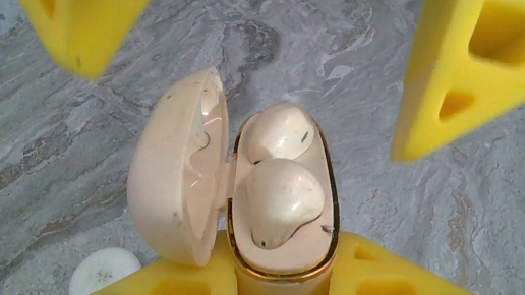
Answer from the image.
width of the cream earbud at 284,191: 1.3 cm
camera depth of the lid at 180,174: 6.5 cm
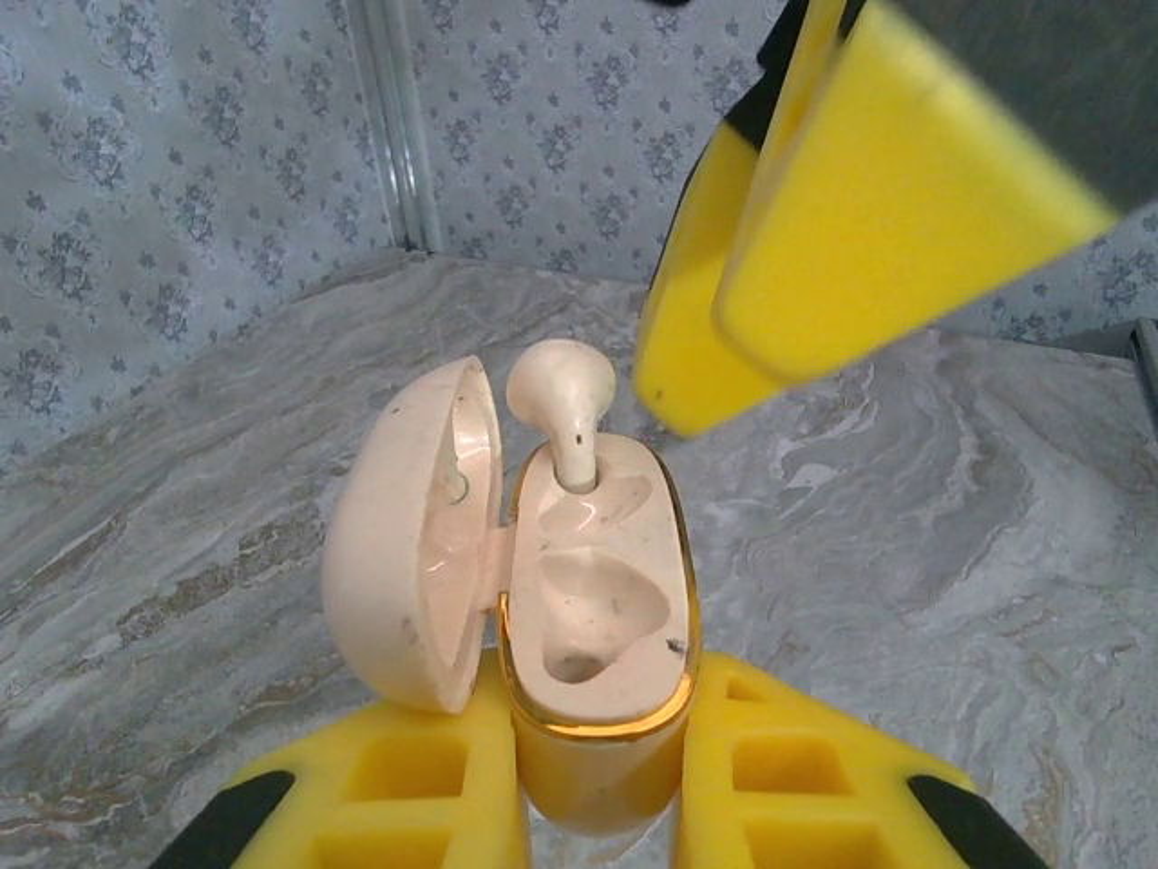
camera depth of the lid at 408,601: 6.6 cm
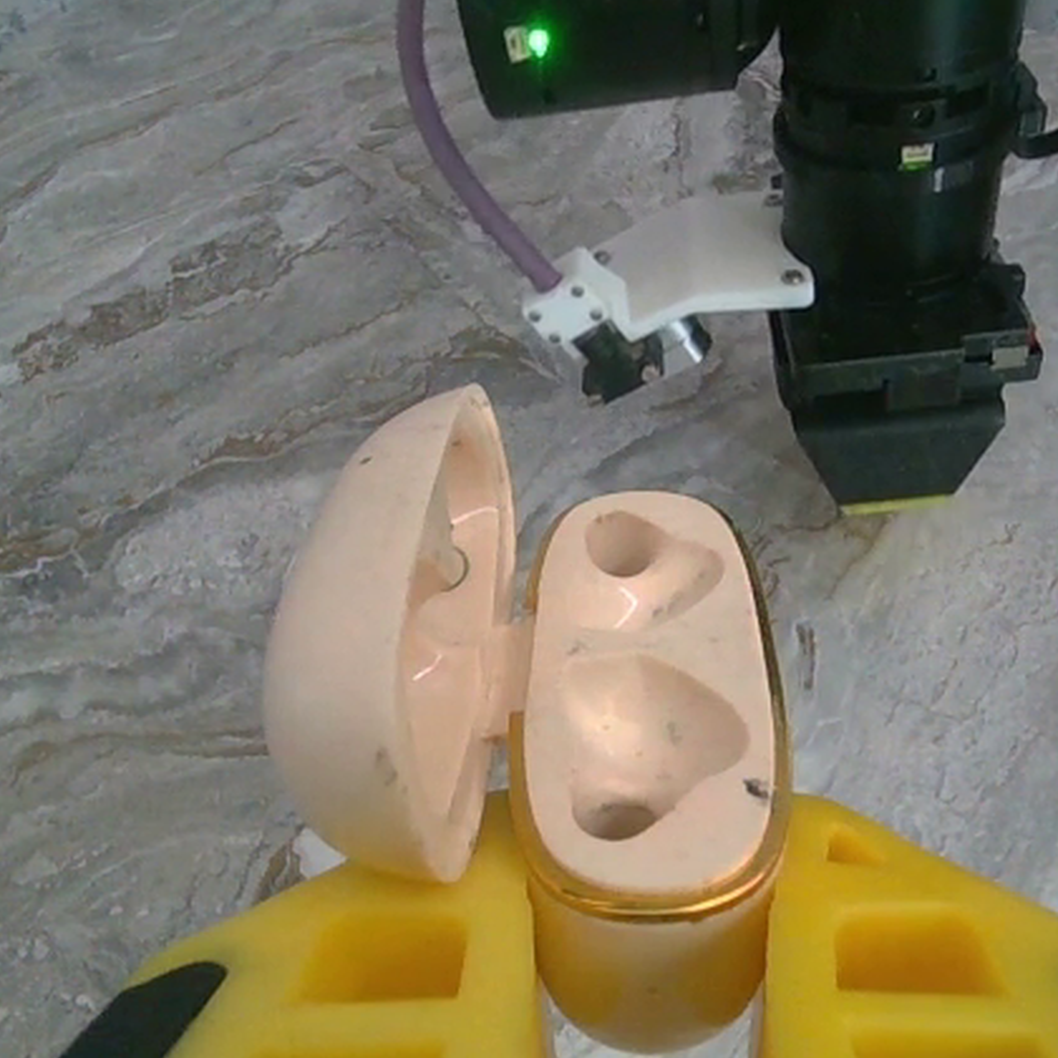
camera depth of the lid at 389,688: 6.6 cm
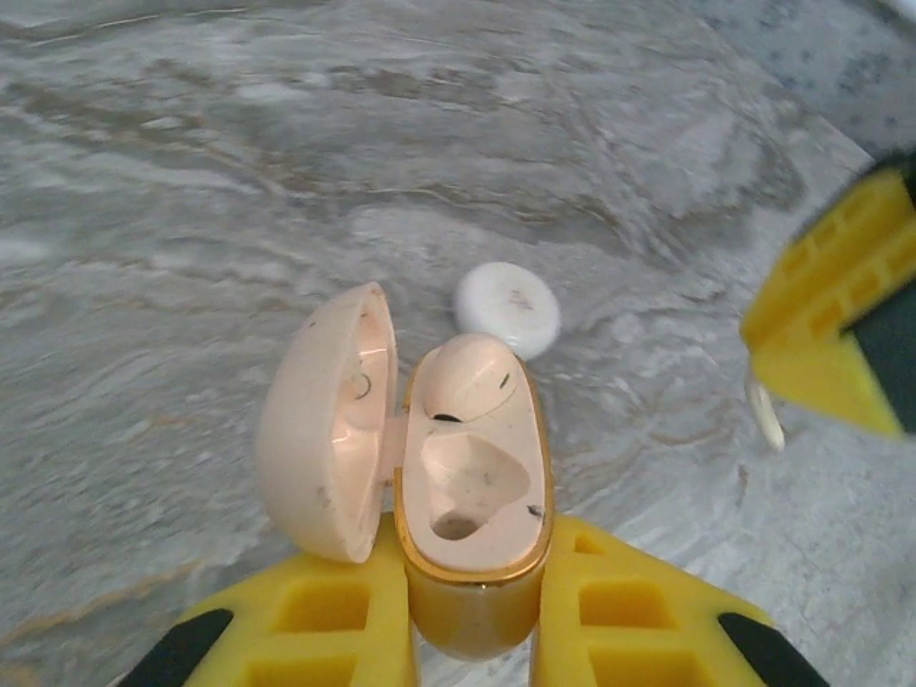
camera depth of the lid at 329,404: 7.0 cm
